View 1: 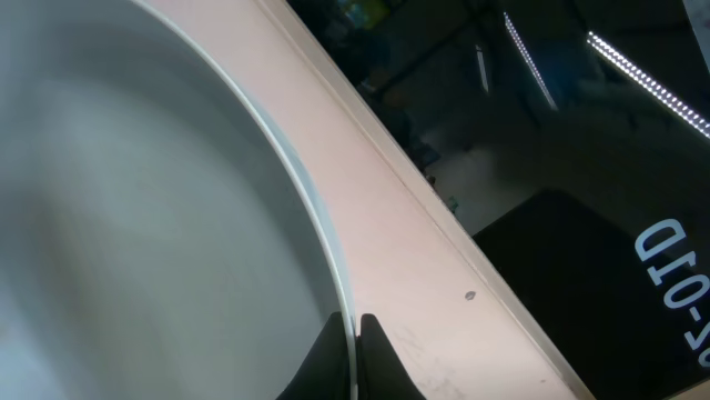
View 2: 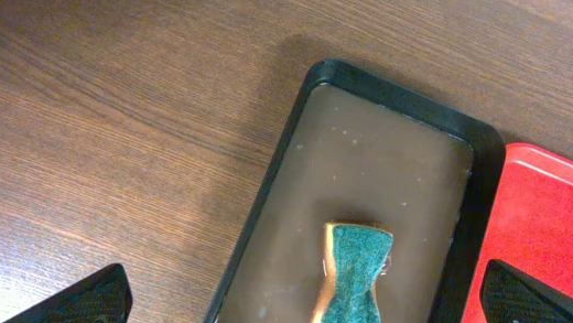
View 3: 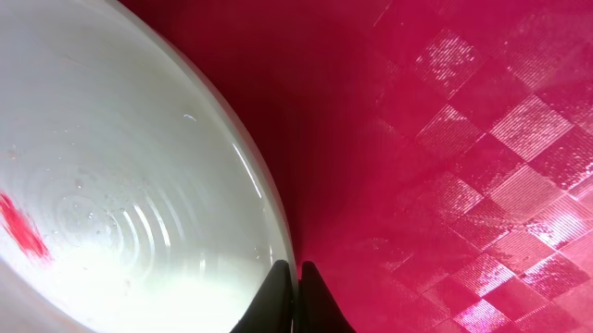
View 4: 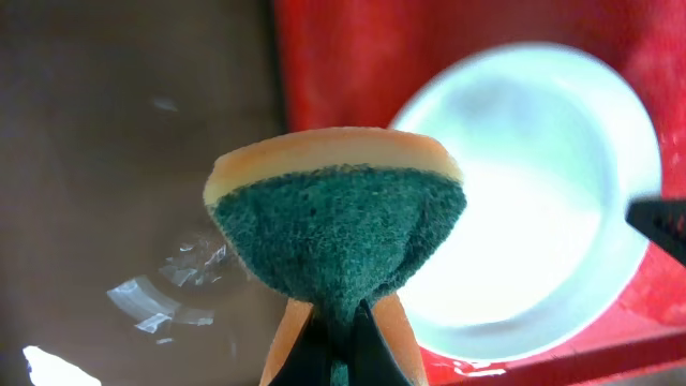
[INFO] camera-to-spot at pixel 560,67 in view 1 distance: 0.496 metres
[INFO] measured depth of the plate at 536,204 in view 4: 0.221 metres
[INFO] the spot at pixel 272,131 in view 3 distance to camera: 0.088 metres
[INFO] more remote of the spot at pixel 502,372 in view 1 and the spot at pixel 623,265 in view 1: the spot at pixel 502,372 in view 1
